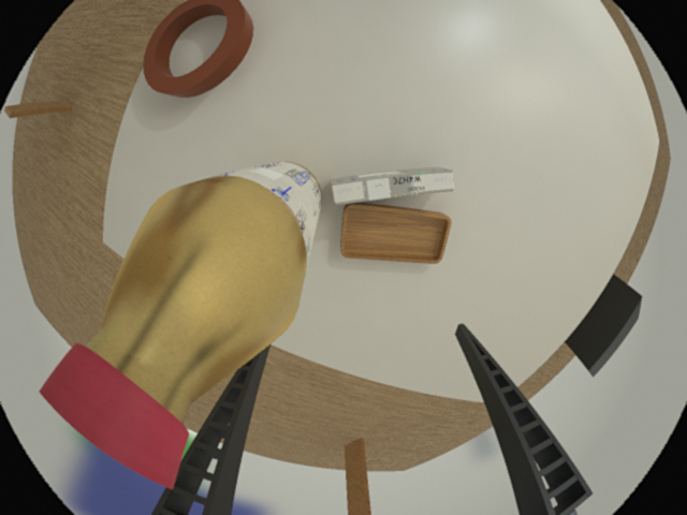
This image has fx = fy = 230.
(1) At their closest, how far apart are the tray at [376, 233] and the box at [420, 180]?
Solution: Around 0.5 cm.
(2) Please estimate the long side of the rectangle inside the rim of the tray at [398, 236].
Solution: Around 9.2 cm.
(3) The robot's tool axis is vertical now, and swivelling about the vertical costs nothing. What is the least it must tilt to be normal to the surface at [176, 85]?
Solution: Around 0 deg.
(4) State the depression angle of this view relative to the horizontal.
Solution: Around 64 deg.
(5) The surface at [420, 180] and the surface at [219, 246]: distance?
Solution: Around 15.1 cm.
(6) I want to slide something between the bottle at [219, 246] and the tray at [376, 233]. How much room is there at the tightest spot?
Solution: Around 2.0 cm.
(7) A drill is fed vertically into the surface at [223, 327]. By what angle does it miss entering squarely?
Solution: Around 64 deg.
